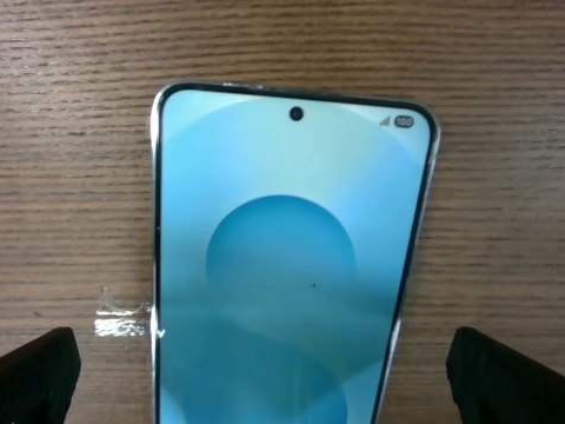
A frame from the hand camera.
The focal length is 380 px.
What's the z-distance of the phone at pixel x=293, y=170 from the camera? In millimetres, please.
about 102 mm
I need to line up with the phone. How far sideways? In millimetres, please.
8 mm to the right
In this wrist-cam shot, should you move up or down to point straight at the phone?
up
